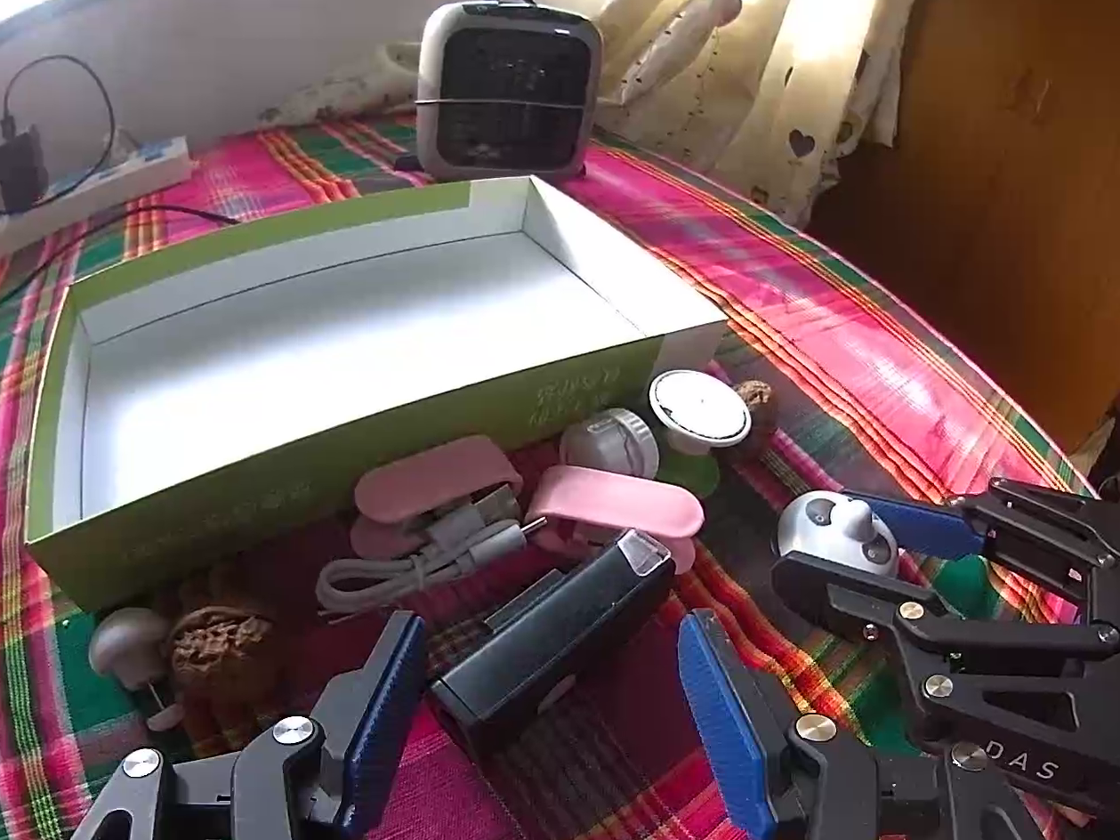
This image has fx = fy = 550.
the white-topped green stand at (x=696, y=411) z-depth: 16.2 cm.
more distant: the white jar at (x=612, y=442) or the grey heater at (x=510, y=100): The grey heater.
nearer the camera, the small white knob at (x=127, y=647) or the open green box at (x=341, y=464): The small white knob.
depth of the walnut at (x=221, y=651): 10.0 cm.
